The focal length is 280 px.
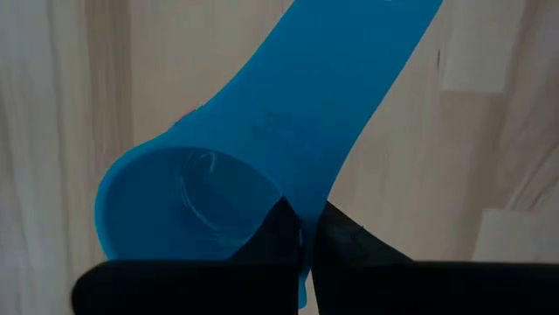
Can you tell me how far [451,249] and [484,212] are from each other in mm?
36

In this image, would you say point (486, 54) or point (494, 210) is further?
point (494, 210)

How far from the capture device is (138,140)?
0.192 m

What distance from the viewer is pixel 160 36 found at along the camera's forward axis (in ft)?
0.586

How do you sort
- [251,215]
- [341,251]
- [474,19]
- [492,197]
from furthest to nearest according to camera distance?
[492,197], [474,19], [251,215], [341,251]

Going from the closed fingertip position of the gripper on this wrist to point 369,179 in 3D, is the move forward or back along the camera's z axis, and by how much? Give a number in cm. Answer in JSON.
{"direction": "forward", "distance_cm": 8.7}

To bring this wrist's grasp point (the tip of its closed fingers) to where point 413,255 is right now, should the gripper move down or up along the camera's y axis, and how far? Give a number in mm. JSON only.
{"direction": "down", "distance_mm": 52}

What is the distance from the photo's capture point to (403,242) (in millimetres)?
207

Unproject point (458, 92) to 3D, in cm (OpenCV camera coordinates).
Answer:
(11.7, -4.5, 18.4)

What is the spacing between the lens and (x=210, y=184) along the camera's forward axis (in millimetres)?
134

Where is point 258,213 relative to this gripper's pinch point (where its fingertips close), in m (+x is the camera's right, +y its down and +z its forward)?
(-0.021, 0.007, 0.026)

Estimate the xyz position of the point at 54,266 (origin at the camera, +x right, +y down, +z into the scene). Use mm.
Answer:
(-173, 81, 213)

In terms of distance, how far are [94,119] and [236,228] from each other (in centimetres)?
13.2

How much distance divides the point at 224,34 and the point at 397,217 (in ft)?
0.562

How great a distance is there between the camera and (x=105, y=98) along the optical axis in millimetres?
187

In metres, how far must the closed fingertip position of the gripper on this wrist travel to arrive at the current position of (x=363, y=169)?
0.098

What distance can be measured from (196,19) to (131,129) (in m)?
0.084

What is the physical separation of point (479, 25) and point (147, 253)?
225 mm

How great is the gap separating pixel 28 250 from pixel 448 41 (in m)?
0.331

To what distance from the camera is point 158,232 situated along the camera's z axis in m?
0.120

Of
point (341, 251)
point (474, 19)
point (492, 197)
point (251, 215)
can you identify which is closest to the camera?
point (341, 251)

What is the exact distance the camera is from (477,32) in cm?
17.6

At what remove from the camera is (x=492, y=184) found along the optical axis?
0.646 feet

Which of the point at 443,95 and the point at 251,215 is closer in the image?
the point at 251,215

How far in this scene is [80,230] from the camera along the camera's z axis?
0.679ft

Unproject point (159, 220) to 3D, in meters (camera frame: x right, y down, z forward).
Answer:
(-0.052, 0.026, 0.121)

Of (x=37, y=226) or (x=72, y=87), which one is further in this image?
(x=37, y=226)
